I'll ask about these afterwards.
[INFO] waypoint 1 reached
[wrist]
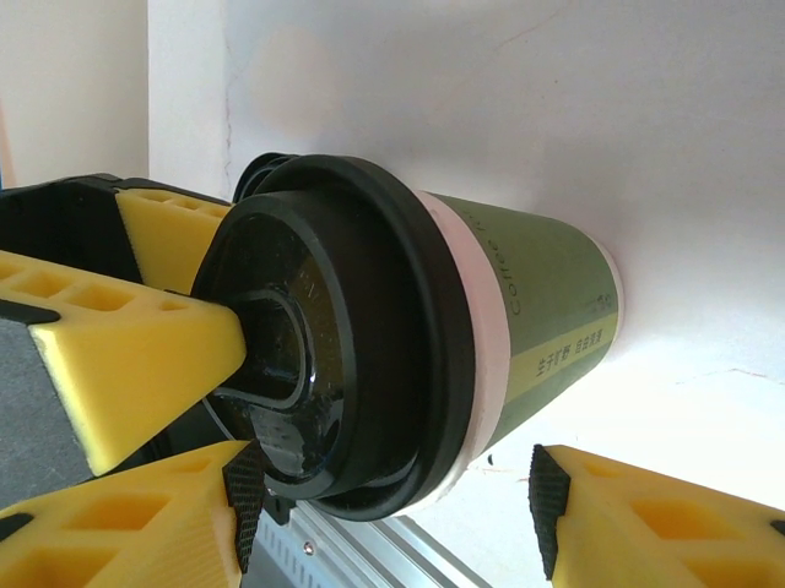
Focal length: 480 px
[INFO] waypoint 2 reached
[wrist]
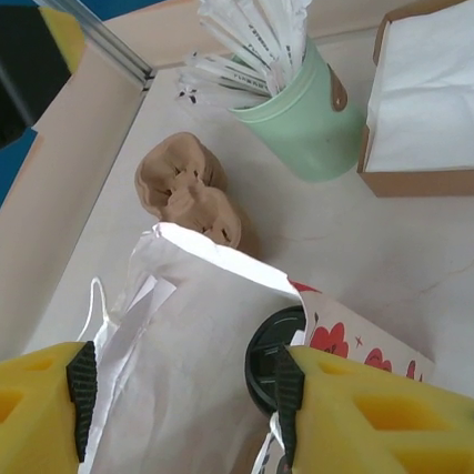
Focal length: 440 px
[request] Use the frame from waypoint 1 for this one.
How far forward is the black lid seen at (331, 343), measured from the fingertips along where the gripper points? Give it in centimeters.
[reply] 1.2 centimetres
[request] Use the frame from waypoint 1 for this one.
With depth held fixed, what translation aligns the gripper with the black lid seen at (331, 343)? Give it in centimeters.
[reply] left 1.3 centimetres; up 2.0 centimetres
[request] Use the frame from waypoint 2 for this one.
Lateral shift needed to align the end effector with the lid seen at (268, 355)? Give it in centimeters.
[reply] right 6.3 centimetres
